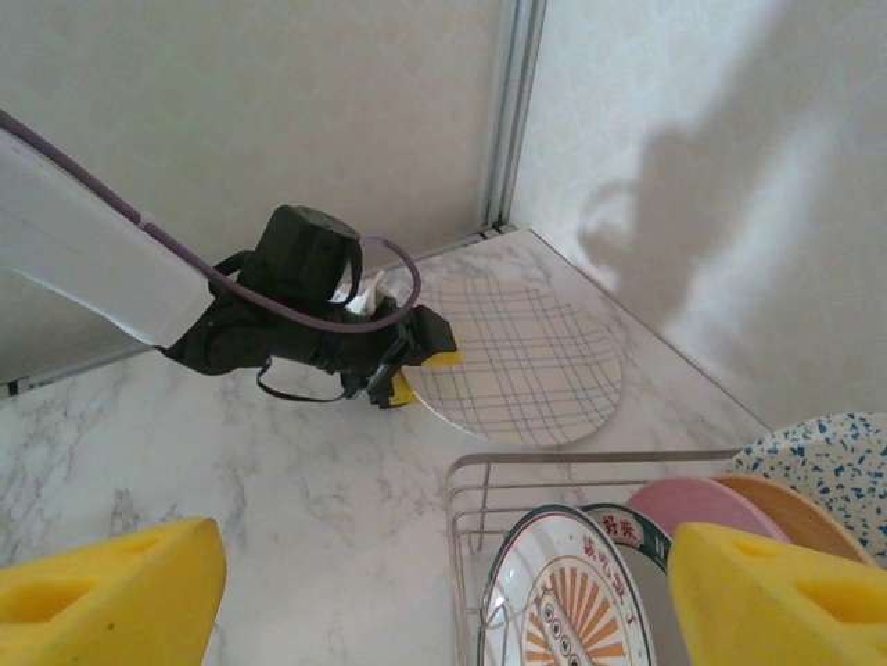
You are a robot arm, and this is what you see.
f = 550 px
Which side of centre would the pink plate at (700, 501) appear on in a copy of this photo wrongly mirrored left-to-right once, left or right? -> Left.
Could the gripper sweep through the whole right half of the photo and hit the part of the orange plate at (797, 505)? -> Yes.
